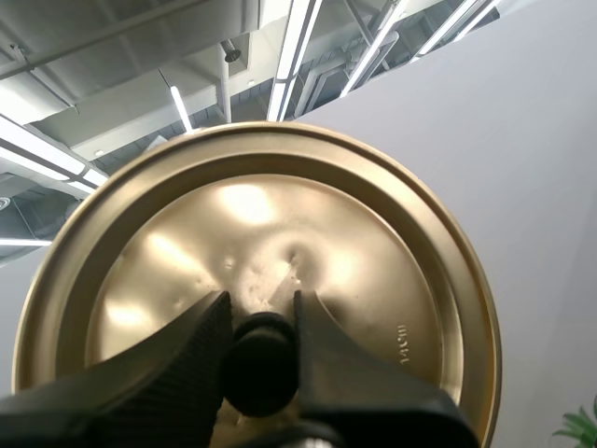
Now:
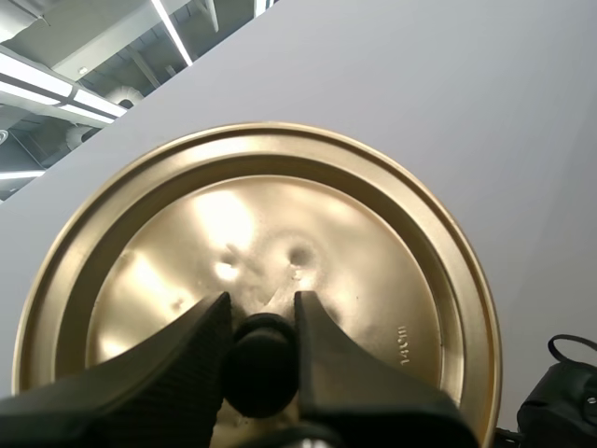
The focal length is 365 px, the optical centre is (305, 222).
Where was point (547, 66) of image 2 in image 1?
[536, 202]
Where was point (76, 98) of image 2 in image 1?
[85, 176]
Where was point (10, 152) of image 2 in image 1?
[7, 219]
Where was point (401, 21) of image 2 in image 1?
[402, 149]
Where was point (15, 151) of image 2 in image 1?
[12, 218]
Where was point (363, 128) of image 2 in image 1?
hidden
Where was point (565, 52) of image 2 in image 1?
[552, 191]
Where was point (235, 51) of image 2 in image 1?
hidden
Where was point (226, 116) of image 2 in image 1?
hidden
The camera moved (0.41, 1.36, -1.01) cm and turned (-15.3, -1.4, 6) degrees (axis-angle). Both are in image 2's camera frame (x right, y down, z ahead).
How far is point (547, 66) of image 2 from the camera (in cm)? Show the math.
In image 1: (536, 202)
Lens distortion: small
Corrected for the turn = (536, 202) rotated by (15.3, 1.4, -6) degrees = (555, 72)
Parallax in x = 555 - 547 = 8 px, too small to triangulate
Estimated depth: about 46.9 cm
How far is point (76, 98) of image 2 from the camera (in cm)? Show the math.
In image 1: (85, 176)
Lens distortion: small
Corrected for the turn = (85, 176) rotated by (15.3, 1.4, -6) degrees = (75, 98)
Parallax in x = 75 - 76 = -1 px, too small to triangulate
Estimated depth: about 254.9 cm
